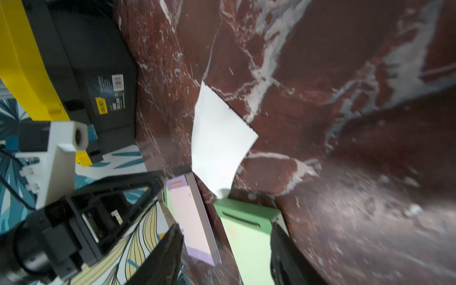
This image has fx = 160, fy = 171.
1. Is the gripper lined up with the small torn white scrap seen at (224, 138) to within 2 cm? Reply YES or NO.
YES
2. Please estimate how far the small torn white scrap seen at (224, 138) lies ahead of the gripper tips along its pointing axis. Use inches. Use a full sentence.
For the fingertips to be even with the small torn white scrap seen at (224, 138), the arm must advance 4.0 in.
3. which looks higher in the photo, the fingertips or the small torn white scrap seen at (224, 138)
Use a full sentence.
The small torn white scrap seen at (224, 138) is higher in the photo.
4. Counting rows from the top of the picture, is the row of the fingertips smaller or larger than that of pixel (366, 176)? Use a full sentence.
The row number is larger for the fingertips.
